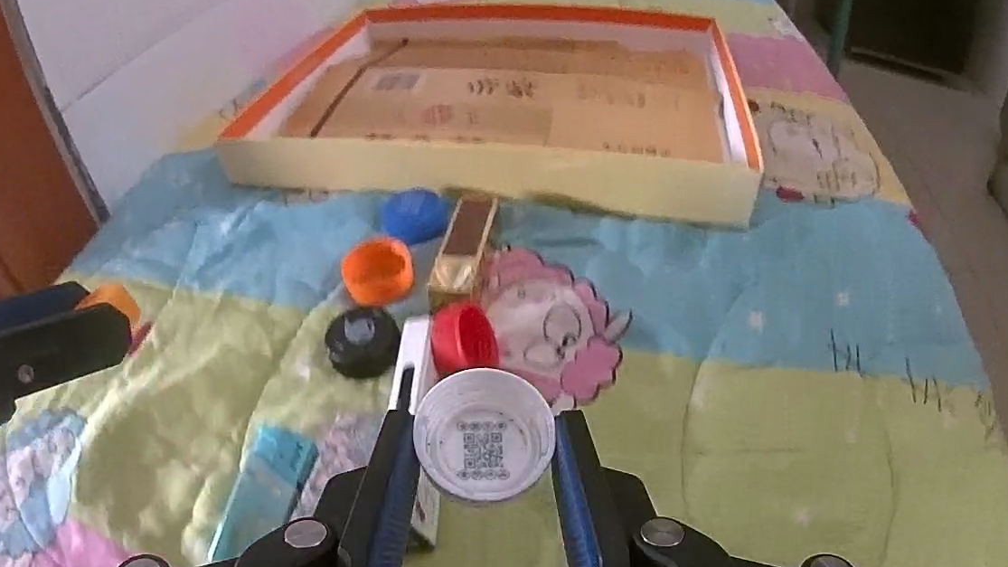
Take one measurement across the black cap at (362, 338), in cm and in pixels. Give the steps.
Actual size ≈ 2.9 cm
Edges: (360, 380), (364, 307)
Size in pixels = √((364 − 360)² + (380 − 307)²) = 73 px
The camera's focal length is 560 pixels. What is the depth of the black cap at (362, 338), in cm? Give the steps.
Depth = focal length × actual size ÷ size in pixels = 560 × 2.9 ÷ 73 = 22.2 cm
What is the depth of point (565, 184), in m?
0.260
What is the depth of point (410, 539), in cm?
15.5
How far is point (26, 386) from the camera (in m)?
0.107
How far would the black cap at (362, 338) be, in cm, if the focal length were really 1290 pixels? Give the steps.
Depth = focal length × actual size ÷ size in pixels = 1290 × 2.9 ÷ 73 = 51.2 cm
